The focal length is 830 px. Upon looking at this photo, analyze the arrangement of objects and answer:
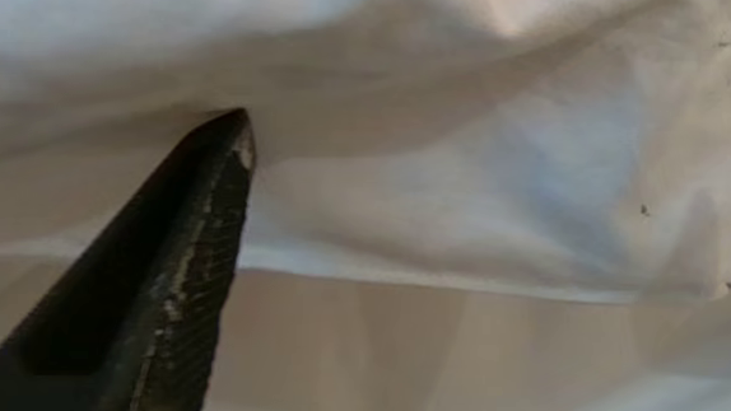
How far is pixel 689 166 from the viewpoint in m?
0.118

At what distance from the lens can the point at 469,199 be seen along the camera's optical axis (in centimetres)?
11.8

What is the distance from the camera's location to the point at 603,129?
0.113 m

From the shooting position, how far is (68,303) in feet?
0.287

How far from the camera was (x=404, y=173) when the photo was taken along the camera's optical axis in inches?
4.59

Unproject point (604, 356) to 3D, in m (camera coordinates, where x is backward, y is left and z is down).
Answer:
(-0.302, -0.088, 0.056)

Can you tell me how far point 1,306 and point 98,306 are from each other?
10.5 centimetres

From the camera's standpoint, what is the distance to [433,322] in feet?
0.822

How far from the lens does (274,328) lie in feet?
0.731

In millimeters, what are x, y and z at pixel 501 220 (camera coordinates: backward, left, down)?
(-119, -20, 2)

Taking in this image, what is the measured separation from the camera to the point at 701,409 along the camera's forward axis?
0.340 meters

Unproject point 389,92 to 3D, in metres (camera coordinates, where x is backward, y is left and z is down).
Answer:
(-0.110, -0.003, -0.015)

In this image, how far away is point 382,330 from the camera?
244 millimetres
